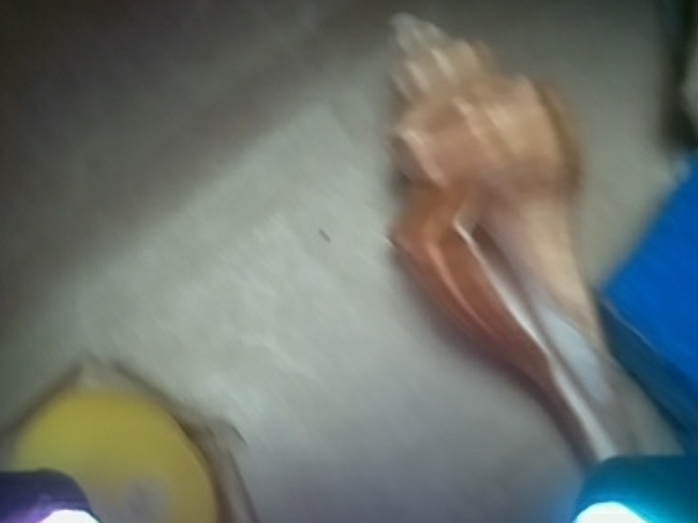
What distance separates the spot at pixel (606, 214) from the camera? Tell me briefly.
About 10.5 cm from the camera.
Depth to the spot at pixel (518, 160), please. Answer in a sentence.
That's 9.8 cm.
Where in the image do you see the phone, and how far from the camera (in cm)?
No phone in view, so I can't say.
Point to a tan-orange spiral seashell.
(492, 201)
